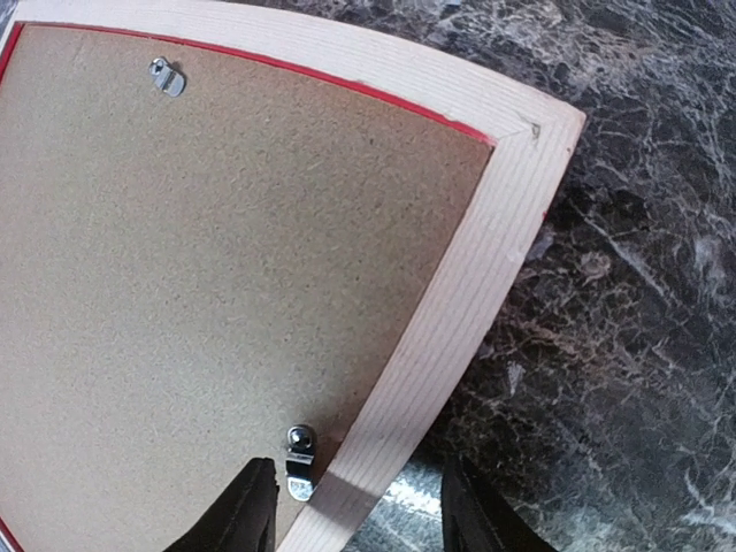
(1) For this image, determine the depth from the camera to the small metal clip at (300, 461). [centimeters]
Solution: 10.1 cm.
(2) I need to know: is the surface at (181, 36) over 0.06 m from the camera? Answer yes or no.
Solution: Yes.
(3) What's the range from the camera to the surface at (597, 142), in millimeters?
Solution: 88 mm.
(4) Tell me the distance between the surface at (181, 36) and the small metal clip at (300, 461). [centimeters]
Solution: 13.9 cm.
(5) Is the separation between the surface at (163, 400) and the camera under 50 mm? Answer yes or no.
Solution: No.
